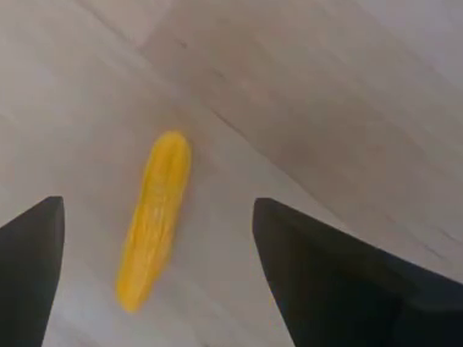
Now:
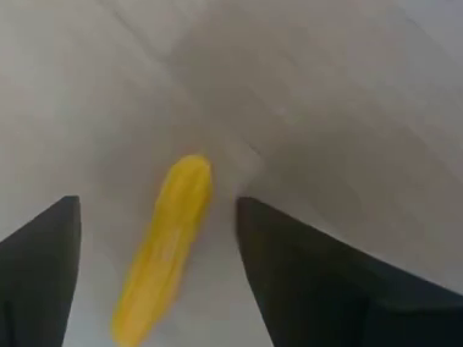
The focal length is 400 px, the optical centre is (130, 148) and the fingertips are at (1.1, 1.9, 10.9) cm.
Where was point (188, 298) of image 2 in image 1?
[181, 257]
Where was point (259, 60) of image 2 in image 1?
[224, 45]
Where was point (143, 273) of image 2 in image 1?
[137, 236]
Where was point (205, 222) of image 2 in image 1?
[189, 188]
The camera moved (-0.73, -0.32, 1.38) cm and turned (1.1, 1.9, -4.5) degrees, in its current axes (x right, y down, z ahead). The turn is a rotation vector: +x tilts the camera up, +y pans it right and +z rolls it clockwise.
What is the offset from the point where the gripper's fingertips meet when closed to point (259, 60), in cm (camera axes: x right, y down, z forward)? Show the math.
Same point in image 1: (224, 45)
Lens distortion: small
Corrected for the turn = (224, 45) rotated by (-1.1, -1.9, 4.5) degrees = (217, 61)
Disparity in x = 217 - 259 = -42 px
Pixels from centre = 217 - 130 = 87 px
Depth = (focal length * move right - pixels from centre * move ahead) / disparity = (400 * (-0.73) - 87 * 1.38) / (-42) = (-292 - 120.06) / (-42) = -412.06 / (-42) = 9.8 cm
Right of the camera = (x - centre x) * depth / focal length = (259 - 130) * 9.8 / 400 = 3.2 cm
Down from the camera = (y - centre y) * depth / focal length = (60 - 148) * 9.8 / 400 = -2.2 cm
From the fingertips = (right, down, depth) - fingertips = (3.2, -2.2, 9.8) - (1.1, 1.9, 10.9) = (2.1, -4.1, -1.1) cm
Between the fingers? no
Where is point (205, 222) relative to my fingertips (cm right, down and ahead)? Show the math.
Same point in image 1: (189, 188)
Lens distortion: small
Corrected for the turn = (189, 188) rotated by (-1.1, -1.9, 4.5) degrees = (172, 200)
Disparity in x = 172 - 205 = -33 px
Pixels from centre = 172 - 130 = 42 px
Depth = (focal length * move right - pixels from centre * move ahead) / disparity = (400 * (-0.73) - 42 * 1.38) / (-33) = (-292 - 57.96) / (-33) = -349.96 / (-33) = 10.6 cm
Right of the camera = (x - centre x) * depth / focal length = (205 - 130) * 10.6 / 400 = 2.0 cm
Down from the camera = (y - centre y) * depth / focal length = (222 - 148) * 10.6 / 400 = 2.0 cm
From the fingertips = (right, down, depth) - fingertips = (2.0, 2.0, 10.6) - (1.1, 1.9, 10.9) = (0.9, 0.1, -0.3) cm
Between the fingers? yes
